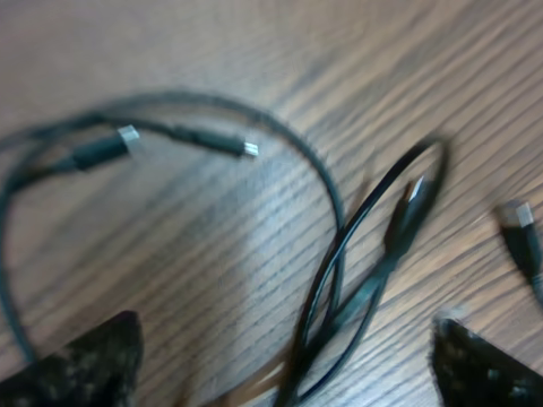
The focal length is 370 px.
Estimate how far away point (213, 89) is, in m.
0.182
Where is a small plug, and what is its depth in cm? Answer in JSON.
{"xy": [513, 213], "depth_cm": 20.9}
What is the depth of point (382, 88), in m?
0.199
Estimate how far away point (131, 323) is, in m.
0.090
